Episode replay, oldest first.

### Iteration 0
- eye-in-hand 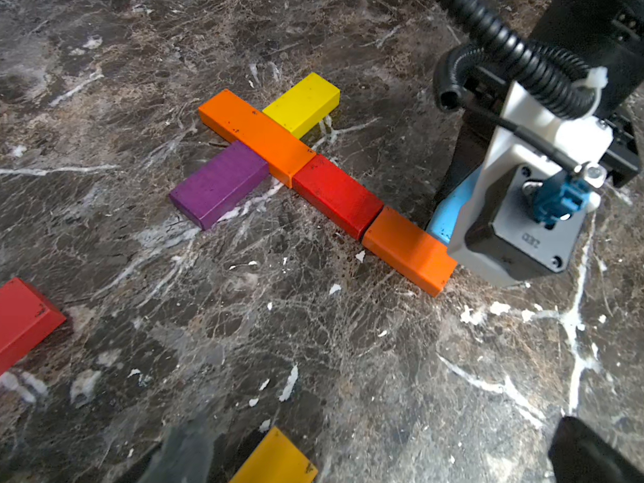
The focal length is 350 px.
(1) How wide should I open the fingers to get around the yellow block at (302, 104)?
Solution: roughly 1.4 inches
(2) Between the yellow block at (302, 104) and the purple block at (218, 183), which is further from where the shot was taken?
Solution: the yellow block

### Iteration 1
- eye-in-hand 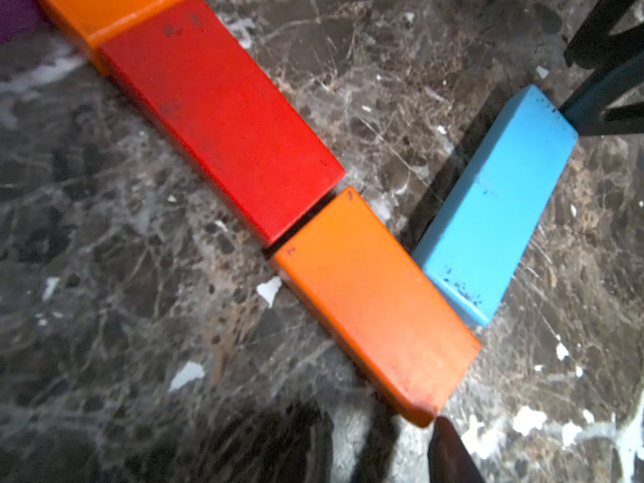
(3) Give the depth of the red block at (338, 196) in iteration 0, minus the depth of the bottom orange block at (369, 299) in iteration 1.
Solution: 5.7 inches
